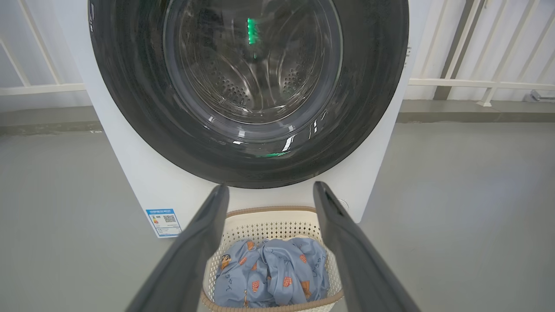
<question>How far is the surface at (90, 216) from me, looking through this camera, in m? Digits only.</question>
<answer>0.650</answer>
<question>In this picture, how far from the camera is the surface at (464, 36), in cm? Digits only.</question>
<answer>115.0</answer>
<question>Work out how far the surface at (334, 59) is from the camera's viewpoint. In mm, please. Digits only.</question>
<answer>364</answer>
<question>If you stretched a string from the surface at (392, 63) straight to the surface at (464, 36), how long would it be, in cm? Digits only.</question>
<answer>129.7</answer>
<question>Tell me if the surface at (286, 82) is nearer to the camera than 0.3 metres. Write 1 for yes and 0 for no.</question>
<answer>0</answer>
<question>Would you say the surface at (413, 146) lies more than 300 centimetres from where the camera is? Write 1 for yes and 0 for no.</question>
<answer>0</answer>
